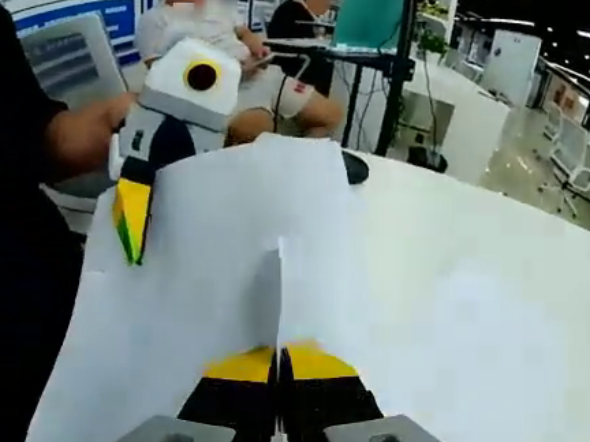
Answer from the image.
What's the distance from my viewpoint to the monitor at pixel (370, 3)? (in cm) about 50.8 cm
does point (135, 70) sit closer to the lens than point (402, 7) does
Write 1 for yes and 0 for no. 0
Pick the farther one: point (104, 400) or point (437, 52). point (437, 52)
Say the depth of point (439, 399). (in cm) about 17.6 cm
what is distance of point (428, 64) to the camera
(in cm) about 208.3 cm
